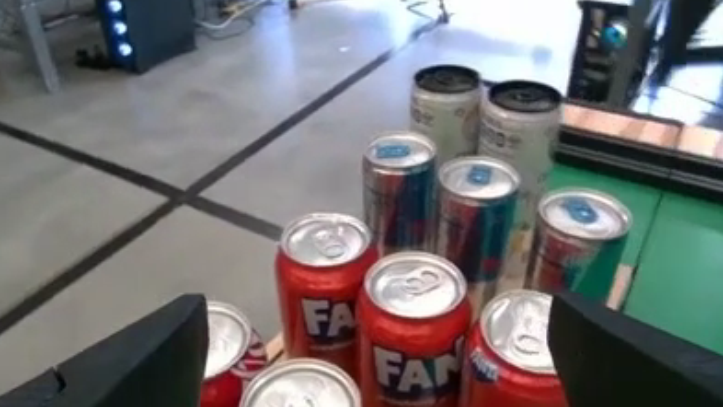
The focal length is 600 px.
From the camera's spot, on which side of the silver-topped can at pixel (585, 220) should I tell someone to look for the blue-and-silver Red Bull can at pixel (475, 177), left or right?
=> Left
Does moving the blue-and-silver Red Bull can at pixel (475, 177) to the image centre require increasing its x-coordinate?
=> No
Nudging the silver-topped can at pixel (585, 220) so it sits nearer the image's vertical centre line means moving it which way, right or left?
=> Left
